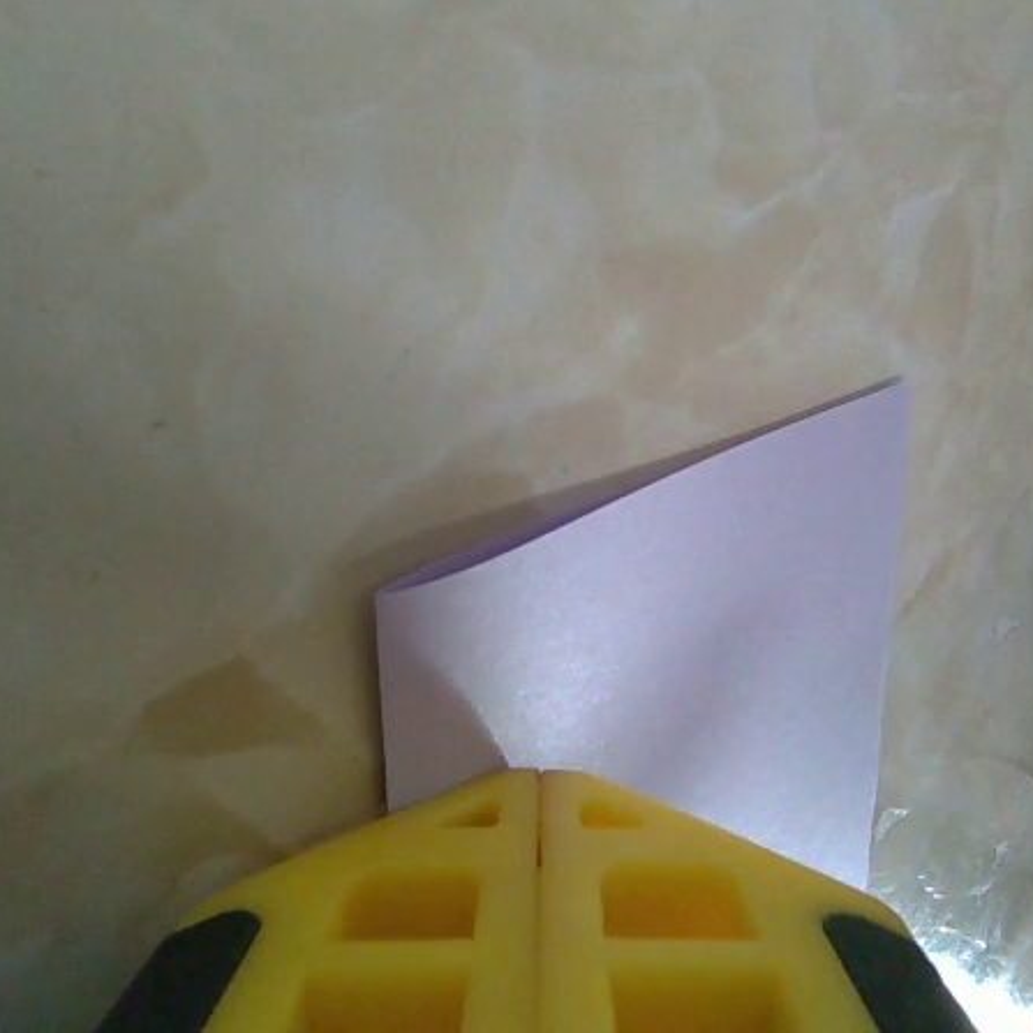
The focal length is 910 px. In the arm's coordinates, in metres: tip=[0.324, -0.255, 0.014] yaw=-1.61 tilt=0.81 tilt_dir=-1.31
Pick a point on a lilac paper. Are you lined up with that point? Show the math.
Lilac paper: at (680, 641)
Going straight down, the gripper lands at: (526, 810)
Offset right in the picture: about 0.025 m
Offset up in the picture: about 0.012 m
Picture right, in the arm's axes = (cos(yaw), sin(yaw)) = (cos(-1.61), sin(-1.61)) = (-0.039, -0.999)
Picture up, in the arm's axes = (-sin(yaw), cos(yaw)) = (0.999, -0.039)
Move = offset right * picture right + offset up * picture up = 0.025 * (-0.039, -0.999) + 0.012 * (0.999, -0.039) = (0.011, -0.025) m
Goal = tip + move = (0.324, -0.255) + (0.011, -0.025) = (0.335, -0.280) m
Length of the move = sqrt(0.011^2 + (-0.025)^2) = 0.027 m
Lined up (within 0.02 m)? 0.027 >= 0.02, so no
